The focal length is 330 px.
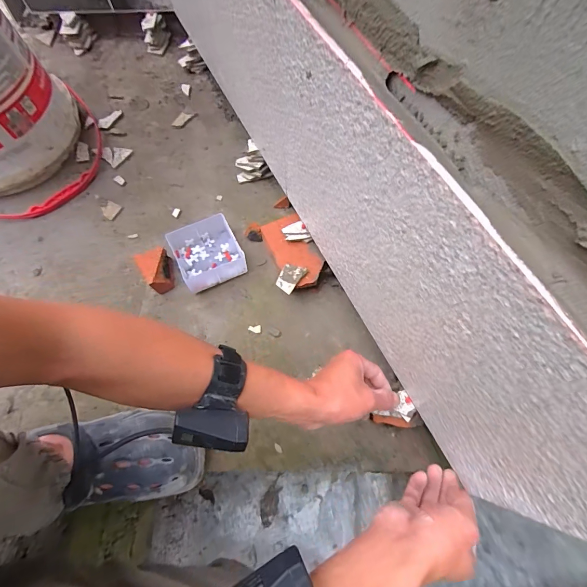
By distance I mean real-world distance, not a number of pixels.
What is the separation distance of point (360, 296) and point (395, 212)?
18.4 centimetres

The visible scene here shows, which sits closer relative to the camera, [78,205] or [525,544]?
[78,205]

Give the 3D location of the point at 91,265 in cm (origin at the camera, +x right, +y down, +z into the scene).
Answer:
(-37.5, -5.3, 61.0)

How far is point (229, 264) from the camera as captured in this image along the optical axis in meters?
0.553

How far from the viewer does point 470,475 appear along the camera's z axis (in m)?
0.371

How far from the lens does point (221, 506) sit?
0.934 metres

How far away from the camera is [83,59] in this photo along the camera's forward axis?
33.23 inches

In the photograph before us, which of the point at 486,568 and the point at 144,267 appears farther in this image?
the point at 486,568

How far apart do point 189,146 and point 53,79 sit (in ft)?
1.090

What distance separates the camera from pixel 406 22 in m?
0.213

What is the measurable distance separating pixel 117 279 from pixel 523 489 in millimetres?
643

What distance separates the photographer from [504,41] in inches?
6.34

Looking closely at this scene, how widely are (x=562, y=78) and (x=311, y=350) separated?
1.477 ft

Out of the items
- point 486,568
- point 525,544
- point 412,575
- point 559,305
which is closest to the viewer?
point 559,305

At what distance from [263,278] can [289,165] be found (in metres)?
0.202

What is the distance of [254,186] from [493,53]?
0.544m

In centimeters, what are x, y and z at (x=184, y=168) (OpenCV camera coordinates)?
(-22.8, -26.2, 69.1)

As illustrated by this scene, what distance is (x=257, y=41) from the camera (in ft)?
1.283

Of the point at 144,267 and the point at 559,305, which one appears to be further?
the point at 144,267

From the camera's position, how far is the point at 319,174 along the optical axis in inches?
15.38

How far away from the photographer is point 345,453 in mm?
490

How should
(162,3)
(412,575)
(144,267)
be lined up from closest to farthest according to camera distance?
(412,575)
(144,267)
(162,3)

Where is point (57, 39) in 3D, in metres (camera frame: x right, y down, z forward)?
(-0.599, -0.644, 0.834)
